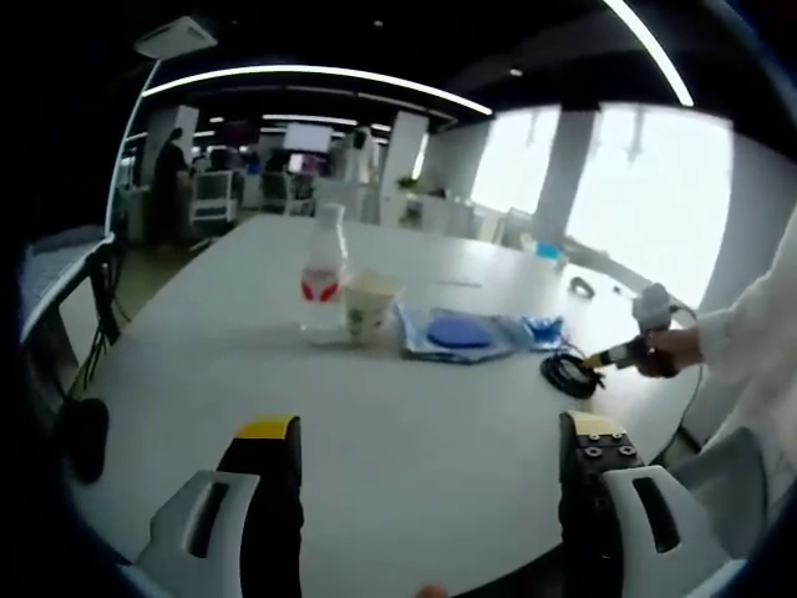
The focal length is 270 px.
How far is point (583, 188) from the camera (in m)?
2.385
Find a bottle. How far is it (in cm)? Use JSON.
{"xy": [325, 268], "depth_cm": 28.5}
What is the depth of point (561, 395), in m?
0.339
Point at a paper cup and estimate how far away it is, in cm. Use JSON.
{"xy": [369, 318], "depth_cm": 33.0}
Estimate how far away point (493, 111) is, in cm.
357.6
